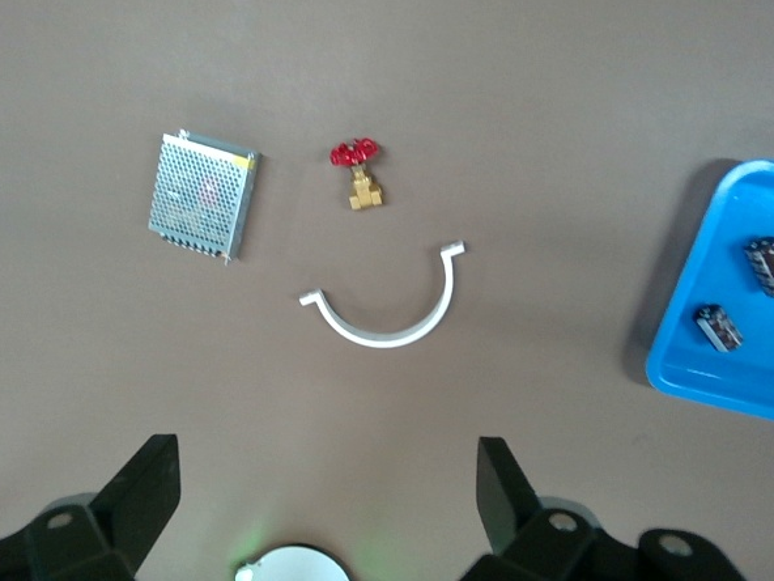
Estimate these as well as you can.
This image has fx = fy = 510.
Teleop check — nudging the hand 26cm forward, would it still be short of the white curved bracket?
Yes.
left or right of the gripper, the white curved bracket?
Right.
